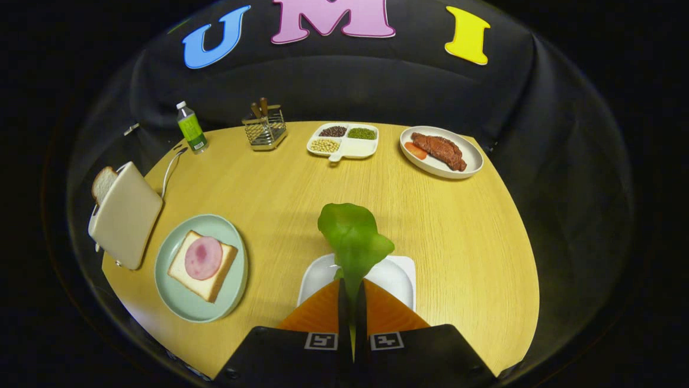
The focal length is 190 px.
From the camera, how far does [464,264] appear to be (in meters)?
0.23

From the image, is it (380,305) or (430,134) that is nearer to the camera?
(380,305)

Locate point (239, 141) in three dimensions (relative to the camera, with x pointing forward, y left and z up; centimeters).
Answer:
(53.6, 33.5, 19.5)

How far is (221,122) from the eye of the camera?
2.111ft

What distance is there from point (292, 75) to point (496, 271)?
752mm

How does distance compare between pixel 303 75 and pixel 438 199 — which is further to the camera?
pixel 303 75

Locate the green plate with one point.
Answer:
(178, 304)

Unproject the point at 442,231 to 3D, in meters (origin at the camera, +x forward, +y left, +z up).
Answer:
(0.273, -0.155, -0.065)

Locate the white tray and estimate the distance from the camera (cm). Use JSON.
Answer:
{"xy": [398, 276], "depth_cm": 21.4}

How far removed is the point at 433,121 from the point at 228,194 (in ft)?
2.18

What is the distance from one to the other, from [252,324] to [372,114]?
2.248 feet

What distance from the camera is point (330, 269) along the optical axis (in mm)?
235

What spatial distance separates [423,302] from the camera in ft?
0.64

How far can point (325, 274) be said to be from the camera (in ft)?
0.75

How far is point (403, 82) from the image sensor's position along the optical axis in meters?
0.49

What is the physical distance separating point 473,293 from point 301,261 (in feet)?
0.82

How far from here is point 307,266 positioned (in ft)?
0.81

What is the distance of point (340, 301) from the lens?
104 millimetres

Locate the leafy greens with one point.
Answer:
(354,237)

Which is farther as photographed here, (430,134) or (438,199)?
(430,134)
